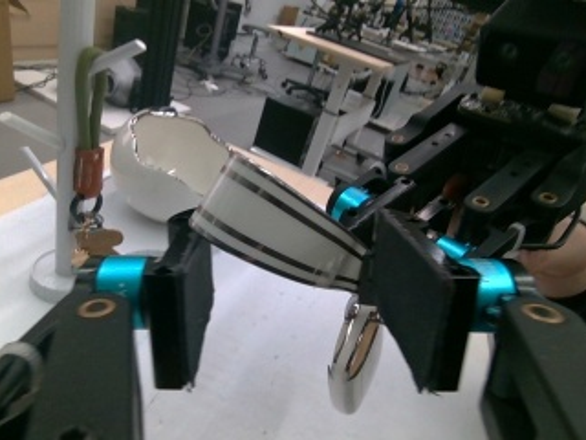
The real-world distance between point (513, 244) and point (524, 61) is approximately 0.074m.
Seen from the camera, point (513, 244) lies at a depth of 0.151m.
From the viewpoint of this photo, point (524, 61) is 0.165m away.
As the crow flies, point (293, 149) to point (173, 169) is 1.774m.
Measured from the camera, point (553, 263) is 0.250m away.
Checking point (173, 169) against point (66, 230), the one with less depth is point (66, 230).
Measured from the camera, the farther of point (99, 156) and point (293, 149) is point (293, 149).
